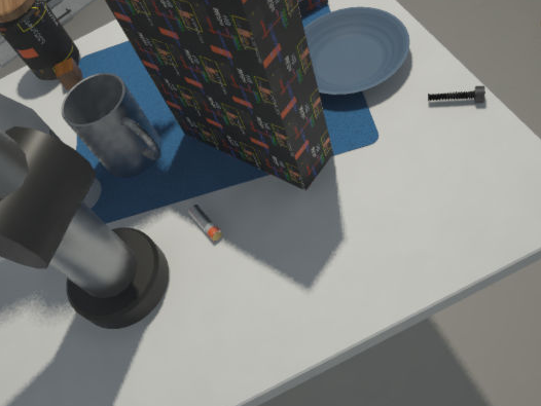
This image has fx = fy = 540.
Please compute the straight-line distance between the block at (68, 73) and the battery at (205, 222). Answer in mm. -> around 356 mm
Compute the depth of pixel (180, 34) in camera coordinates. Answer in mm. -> around 484 mm
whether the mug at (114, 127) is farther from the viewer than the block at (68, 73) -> no
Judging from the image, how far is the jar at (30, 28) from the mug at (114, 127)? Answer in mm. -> around 258 mm
